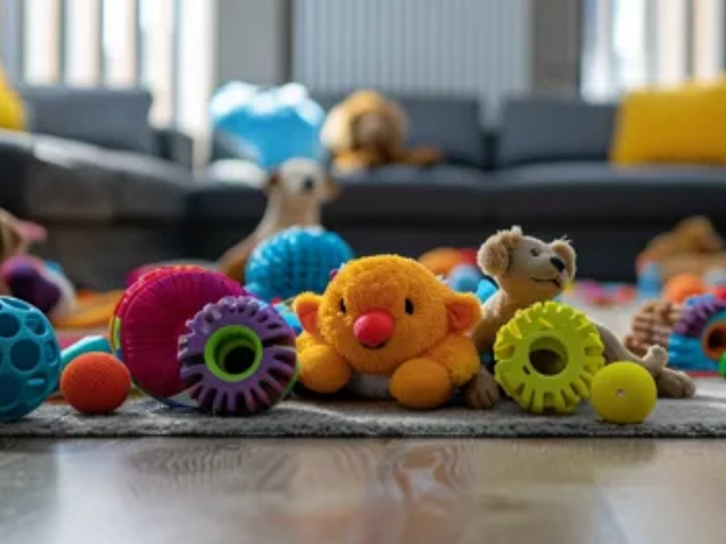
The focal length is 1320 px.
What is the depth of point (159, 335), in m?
1.386
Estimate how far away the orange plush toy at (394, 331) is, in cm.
138.5
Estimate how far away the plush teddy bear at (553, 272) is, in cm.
144.0
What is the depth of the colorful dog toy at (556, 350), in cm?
130.9
